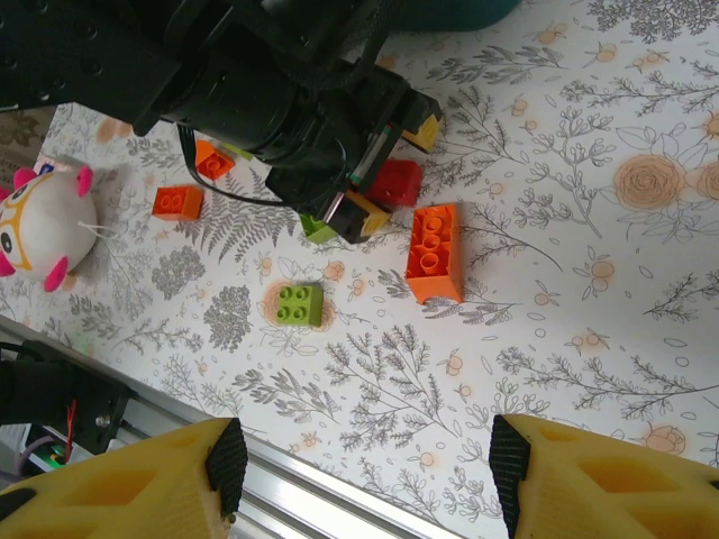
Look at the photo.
- How far is the spot at pixel 218,293 from me, looking through this camera in centimetres? Number only.
= 42.2
- How far is the spot at pixel 702,281 from me, looking through this camera in centimetres? Number only.
= 26.1
- How far is the spot at pixel 566,111 from me, looking through this camera in centimetres? Number only.
= 32.0
- How far is the spot at pixel 351,520 from me, looking through this camera in centimetres? Number only.
= 31.6
- How far is the spot at pixel 383,500 from me, looking through this camera in centimetres? Number only.
= 31.0
